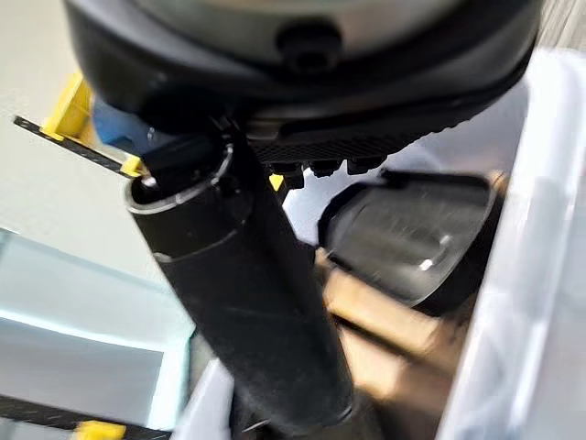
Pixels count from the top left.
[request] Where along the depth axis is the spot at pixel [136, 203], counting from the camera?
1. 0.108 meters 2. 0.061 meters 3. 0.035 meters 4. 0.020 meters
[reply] 2
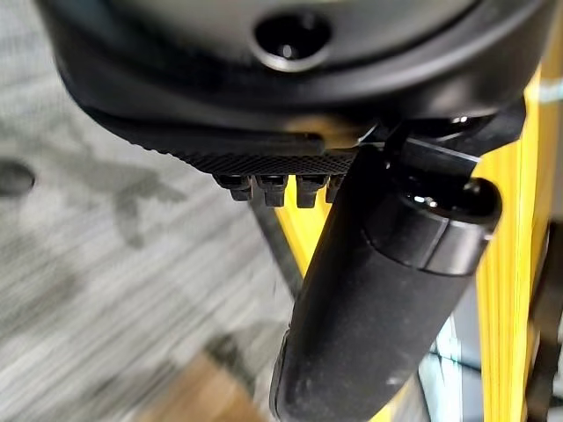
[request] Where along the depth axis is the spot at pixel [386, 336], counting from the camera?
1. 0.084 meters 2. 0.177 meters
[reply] 1
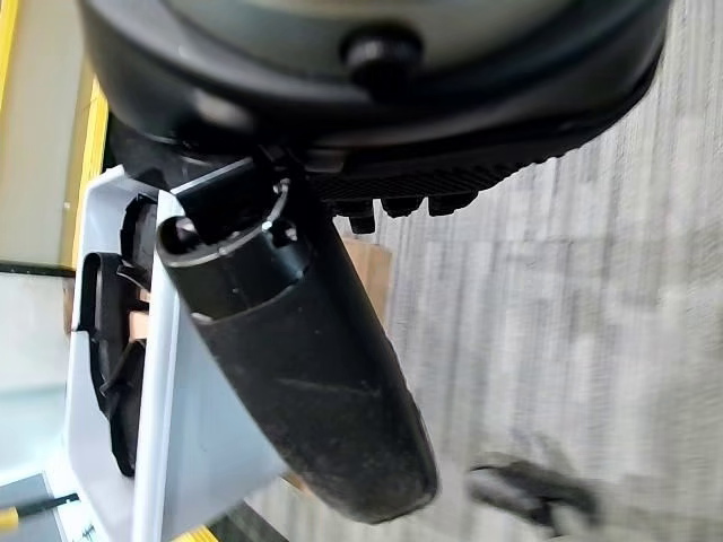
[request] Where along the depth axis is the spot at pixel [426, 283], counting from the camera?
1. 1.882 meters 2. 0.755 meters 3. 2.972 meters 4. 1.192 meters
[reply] 2
